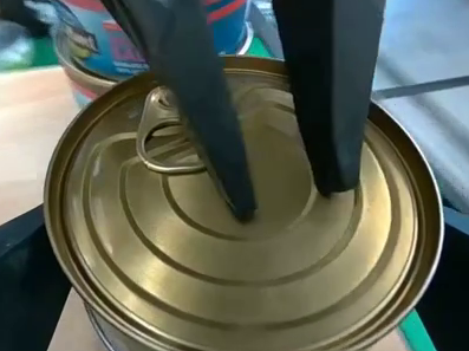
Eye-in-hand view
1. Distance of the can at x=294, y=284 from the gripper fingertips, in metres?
0.038 meters
